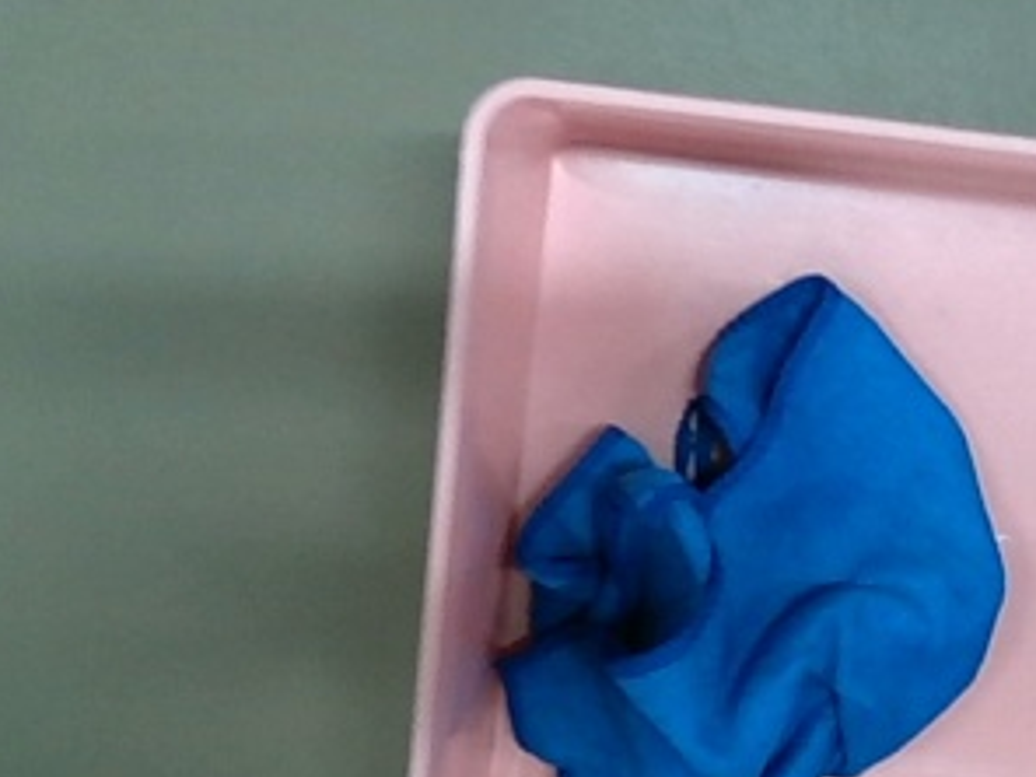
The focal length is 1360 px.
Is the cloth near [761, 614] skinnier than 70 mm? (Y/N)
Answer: N
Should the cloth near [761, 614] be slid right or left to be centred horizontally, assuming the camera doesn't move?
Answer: Left
